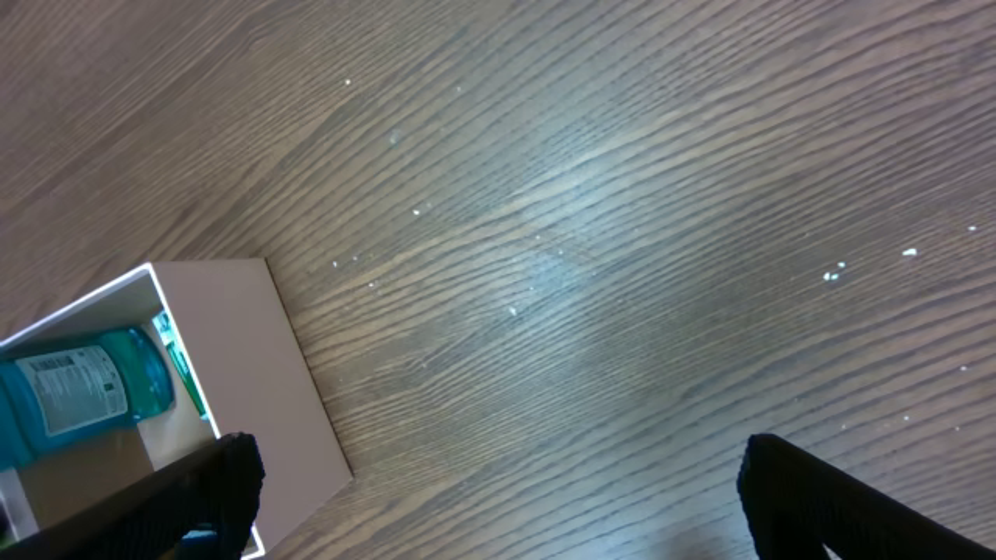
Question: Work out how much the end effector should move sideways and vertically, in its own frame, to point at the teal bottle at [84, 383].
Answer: left by 0.297 m / down by 0.148 m

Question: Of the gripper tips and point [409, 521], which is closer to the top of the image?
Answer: the gripper tips

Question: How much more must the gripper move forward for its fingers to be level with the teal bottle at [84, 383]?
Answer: 0.223 m

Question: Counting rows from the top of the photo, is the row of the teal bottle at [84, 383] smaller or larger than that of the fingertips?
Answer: smaller

